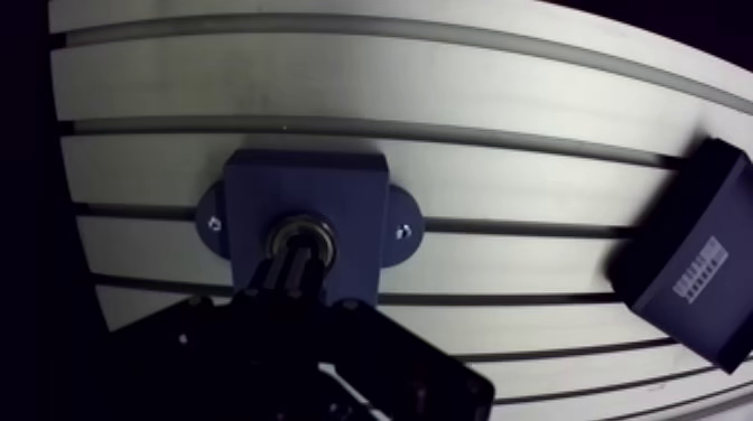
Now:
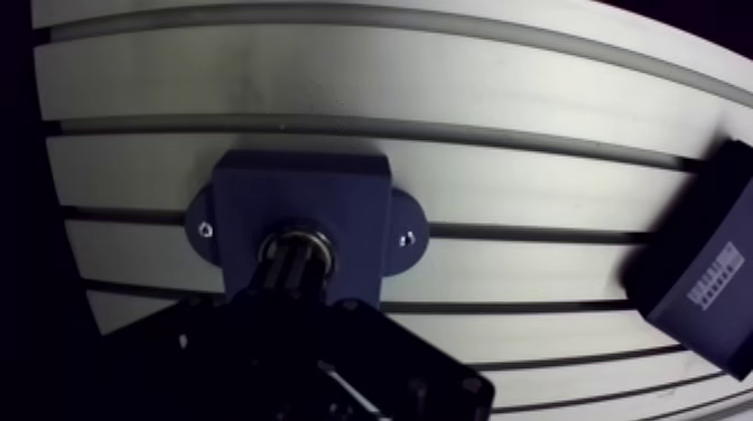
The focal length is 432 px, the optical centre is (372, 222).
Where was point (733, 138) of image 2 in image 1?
[712, 136]
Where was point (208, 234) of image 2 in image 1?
[218, 228]
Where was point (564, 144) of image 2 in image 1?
[550, 144]
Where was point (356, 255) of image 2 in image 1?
[357, 247]
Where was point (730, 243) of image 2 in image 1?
[712, 238]
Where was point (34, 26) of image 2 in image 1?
[51, 31]
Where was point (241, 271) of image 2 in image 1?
[249, 264]
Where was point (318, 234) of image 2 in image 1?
[322, 224]
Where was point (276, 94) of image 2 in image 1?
[282, 97]
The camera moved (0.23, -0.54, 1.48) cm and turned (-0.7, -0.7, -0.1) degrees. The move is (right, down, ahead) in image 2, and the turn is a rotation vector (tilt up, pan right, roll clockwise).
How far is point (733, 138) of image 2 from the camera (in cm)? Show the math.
Same point in image 1: (712, 136)
Lens distortion: too large to triangulate
Estimated depth ≈ 19.2 cm
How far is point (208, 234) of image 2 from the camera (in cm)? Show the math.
Same point in image 1: (218, 228)
Lens distortion: too large to triangulate
Estimated depth ≈ 20.1 cm
